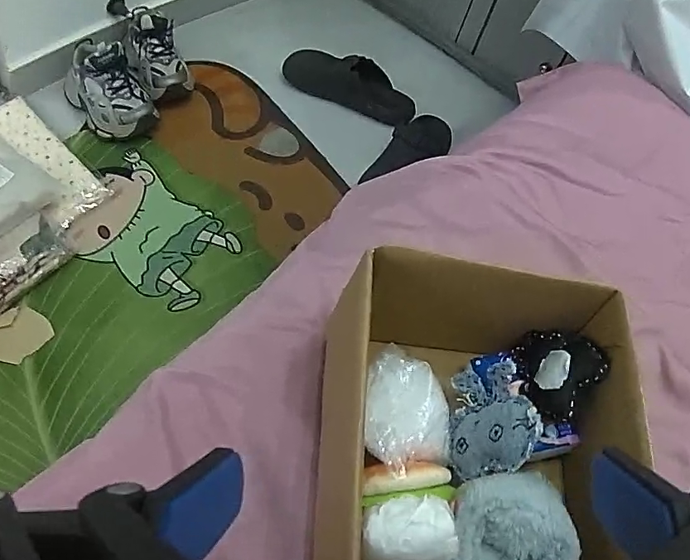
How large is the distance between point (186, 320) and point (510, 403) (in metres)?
0.638

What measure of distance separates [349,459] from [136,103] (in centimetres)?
92.9

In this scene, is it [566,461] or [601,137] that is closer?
[566,461]

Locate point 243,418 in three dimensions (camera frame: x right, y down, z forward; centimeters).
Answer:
(-5.9, 7.9, 34.5)

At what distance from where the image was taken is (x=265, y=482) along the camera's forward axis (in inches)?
12.83

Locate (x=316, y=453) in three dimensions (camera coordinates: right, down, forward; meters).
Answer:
(-0.018, 0.097, 0.339)

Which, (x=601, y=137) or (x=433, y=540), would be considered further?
(x=601, y=137)

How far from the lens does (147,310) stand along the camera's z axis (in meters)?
0.877

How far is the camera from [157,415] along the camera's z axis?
0.343m

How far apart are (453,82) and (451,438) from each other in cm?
116.8

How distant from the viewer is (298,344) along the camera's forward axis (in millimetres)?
376

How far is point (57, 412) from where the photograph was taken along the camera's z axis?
76.0cm

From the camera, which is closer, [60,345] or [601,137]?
[601,137]

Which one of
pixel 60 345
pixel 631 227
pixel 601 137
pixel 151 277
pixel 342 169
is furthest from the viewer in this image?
pixel 342 169

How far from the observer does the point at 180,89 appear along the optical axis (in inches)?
43.77

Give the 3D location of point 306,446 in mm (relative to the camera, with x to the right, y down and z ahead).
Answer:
(-23, 93, 341)

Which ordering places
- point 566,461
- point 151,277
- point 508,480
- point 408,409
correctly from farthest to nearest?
point 151,277 → point 566,461 → point 408,409 → point 508,480

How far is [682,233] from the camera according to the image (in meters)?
0.509

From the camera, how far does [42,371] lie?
30.98 inches

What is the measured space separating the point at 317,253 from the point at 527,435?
0.211 metres

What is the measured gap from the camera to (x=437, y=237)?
448 millimetres

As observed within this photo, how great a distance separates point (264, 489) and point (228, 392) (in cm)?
6.2

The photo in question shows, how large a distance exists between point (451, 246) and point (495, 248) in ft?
0.117
